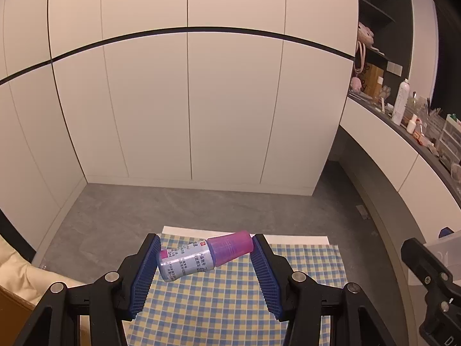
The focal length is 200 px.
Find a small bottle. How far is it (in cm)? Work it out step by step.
Location: (202, 254)
Endpoints: (201, 239), (209, 270)
Span in pixels = √((209 − 201)² + (270 − 239)²) = 32 px
True span ≈ 1.8 cm
Depth = focal length × true span / span in pixels = 200 × 1.8 / 32 = 11.2 cm
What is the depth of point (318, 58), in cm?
72.4
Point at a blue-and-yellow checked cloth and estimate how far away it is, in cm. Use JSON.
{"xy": [204, 330], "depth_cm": 37.3}
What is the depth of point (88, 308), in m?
0.061
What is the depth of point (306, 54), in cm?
72.4
